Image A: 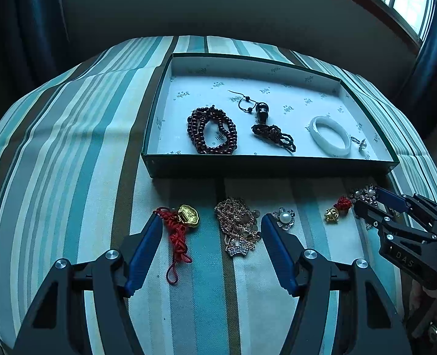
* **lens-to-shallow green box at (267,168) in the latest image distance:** 16.2 cm
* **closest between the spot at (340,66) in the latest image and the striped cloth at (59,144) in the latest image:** the striped cloth at (59,144) in the latest image
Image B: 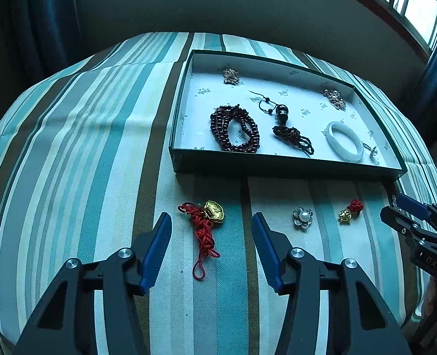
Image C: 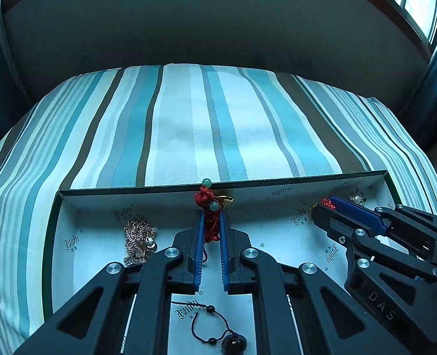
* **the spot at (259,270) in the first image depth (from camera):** 13.3 cm
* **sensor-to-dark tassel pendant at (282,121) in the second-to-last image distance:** 21.3 cm
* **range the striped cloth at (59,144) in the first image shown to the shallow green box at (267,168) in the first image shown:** 24.8 cm
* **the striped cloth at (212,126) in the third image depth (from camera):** 20.4 cm
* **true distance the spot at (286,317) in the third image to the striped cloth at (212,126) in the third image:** 19.1 cm
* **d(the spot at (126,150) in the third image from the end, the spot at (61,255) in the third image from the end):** 12.7 cm
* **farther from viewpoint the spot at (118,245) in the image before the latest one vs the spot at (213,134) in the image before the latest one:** the spot at (213,134) in the image before the latest one
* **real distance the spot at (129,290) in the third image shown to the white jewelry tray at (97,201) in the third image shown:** 8.1 cm
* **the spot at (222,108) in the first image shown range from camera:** 22.6 cm
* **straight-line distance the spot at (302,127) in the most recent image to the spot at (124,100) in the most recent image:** 26.2 cm
